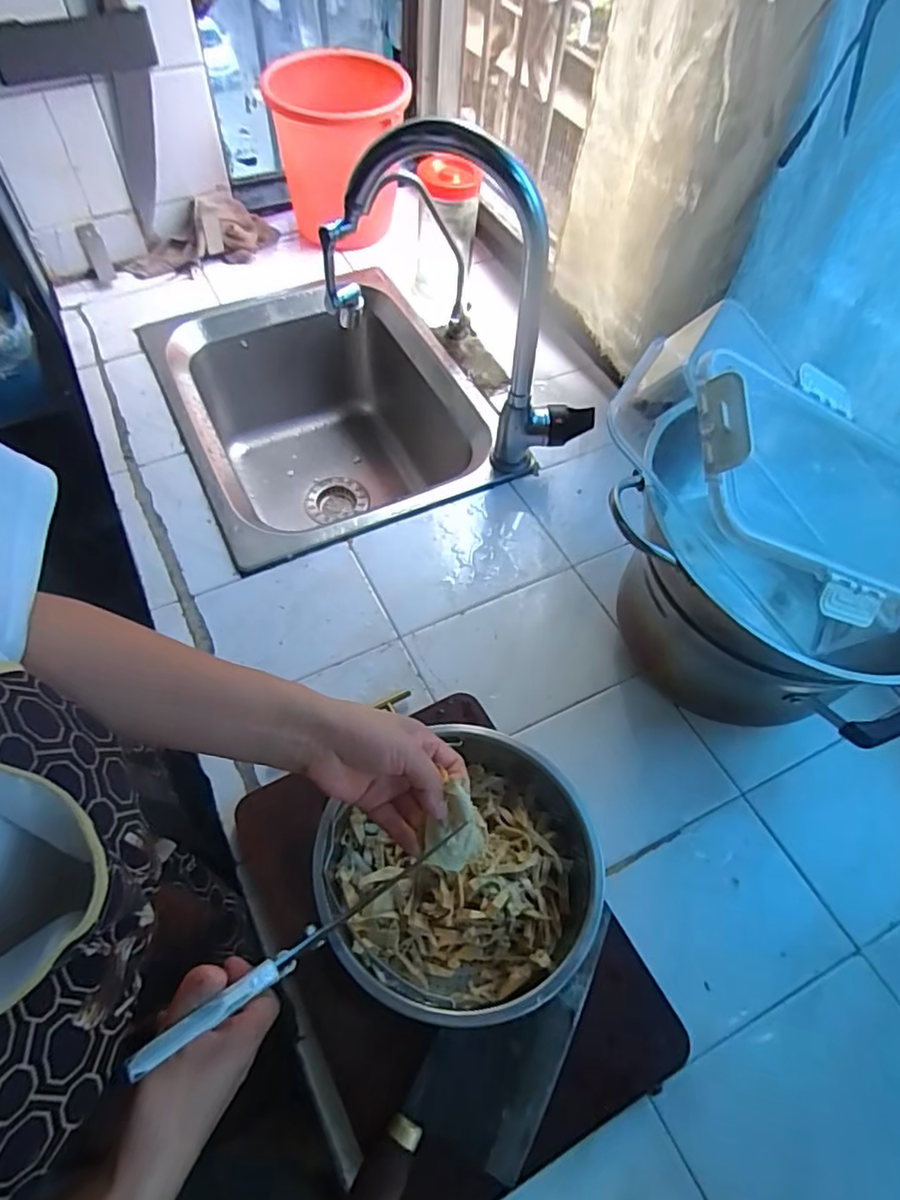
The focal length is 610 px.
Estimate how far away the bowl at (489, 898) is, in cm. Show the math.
Opposite edges: (457, 723), (457, 1028)
True size: about 24.0 cm
Size in the image = 1028 - 723 = 305 px
Distance from the camera = focal length * true size / size in the image = 610 * 24.0 / 305 = 48.0 cm
